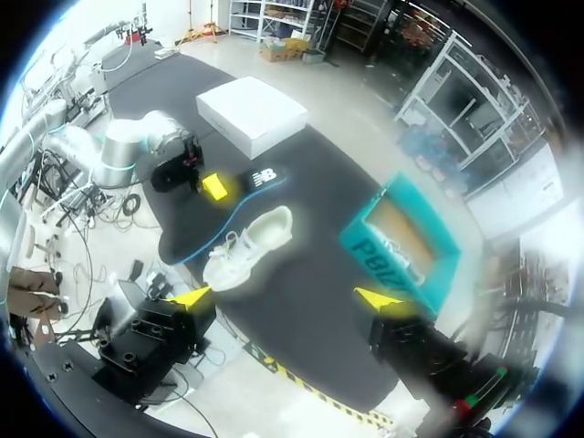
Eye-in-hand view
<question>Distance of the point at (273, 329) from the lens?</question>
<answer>about 0.472 meters</answer>
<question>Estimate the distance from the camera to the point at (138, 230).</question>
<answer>about 1.186 meters</answer>
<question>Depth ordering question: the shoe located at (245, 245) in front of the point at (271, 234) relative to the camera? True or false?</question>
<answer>true</answer>
